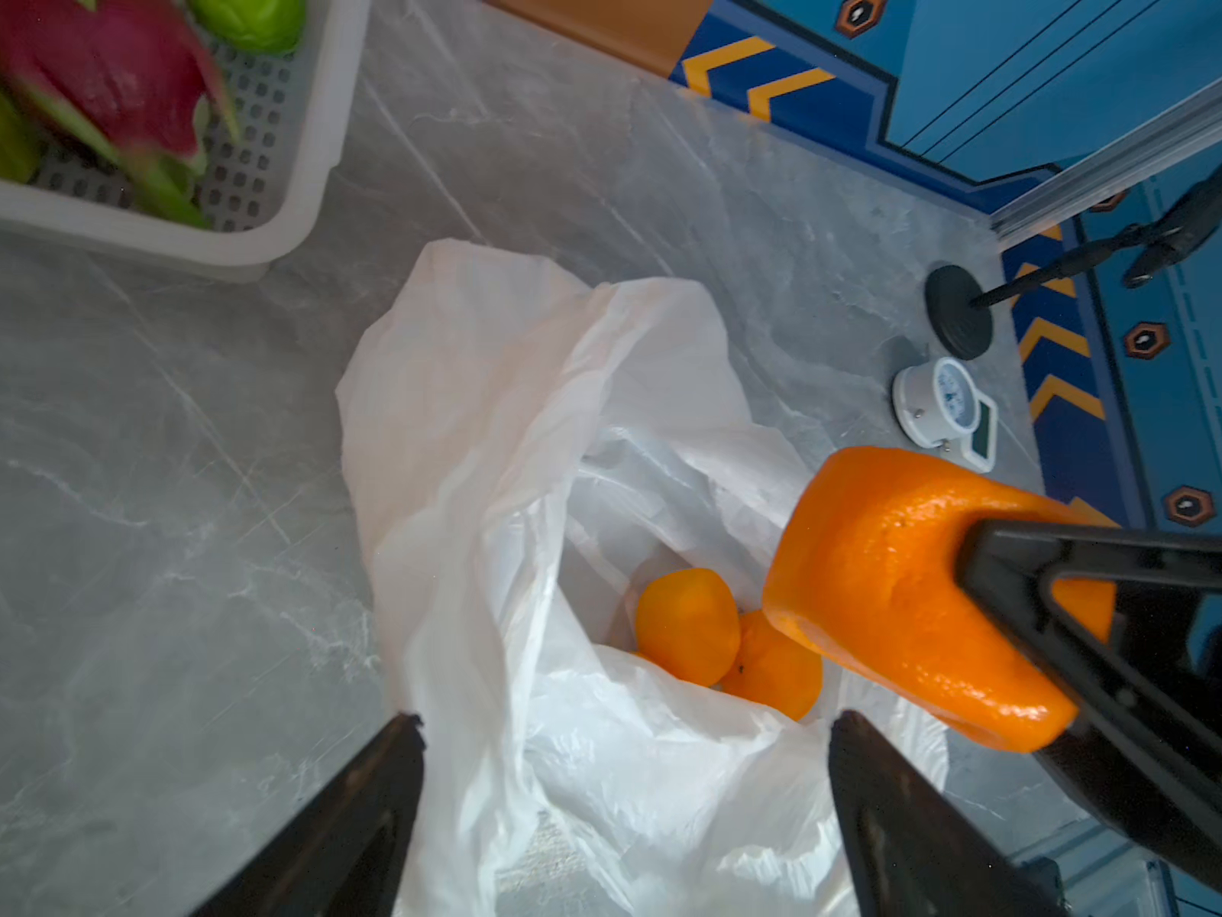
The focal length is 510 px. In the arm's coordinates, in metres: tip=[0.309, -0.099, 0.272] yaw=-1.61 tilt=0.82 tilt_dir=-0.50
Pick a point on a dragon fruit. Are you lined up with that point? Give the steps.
Dragon fruit: pixel (109, 65)
Spot straight below the gripper: (441, 634)
Error right in the image ≈ -0.175 m
Error up in the image ≈ 0.245 m
Image right, in the arm's axes = (cos(yaw), sin(yaw)) = (cos(-1.61), sin(-1.61)) = (-0.039, -0.999)
Image up, in the arm's axes = (-sin(yaw), cos(yaw)) = (0.999, -0.039)
Move = error right · image right + error up · image up = -0.175 · (-0.039, -0.999) + 0.245 · (0.999, -0.039) = (0.252, 0.165) m
Goal = tip + move = (0.309, -0.099) + (0.252, 0.165) = (0.561, 0.066) m
Length of the move = √(0.252² + 0.165²) = 0.301 m
Lined up (within 0.02 m)? 0.301 ≥ 0.02, so no
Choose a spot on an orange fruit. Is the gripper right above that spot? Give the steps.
Orange fruit: pixel (684, 606)
Spot straight below the gripper: (441, 634)
Error right in the image ≈ 0.151 m
Error up in the image ≈ 0.015 m
Image right, in the arm's axes = (cos(yaw), sin(yaw)) = (cos(-1.61), sin(-1.61)) = (-0.039, -0.999)
Image up, in the arm's axes = (-sin(yaw), cos(yaw)) = (0.999, -0.039)
Move = error right · image right + error up · image up = 0.151 · (-0.039, -0.999) + 0.015 · (0.999, -0.039) = (0.009, -0.151) m
Goal = tip + move = (0.309, -0.099) + (0.009, -0.151) = (0.318, -0.250) m
Length of the move = √(0.009² + (-0.151)²) = 0.151 m
Lined up (within 0.02 m)? 0.151 ≥ 0.02, so no
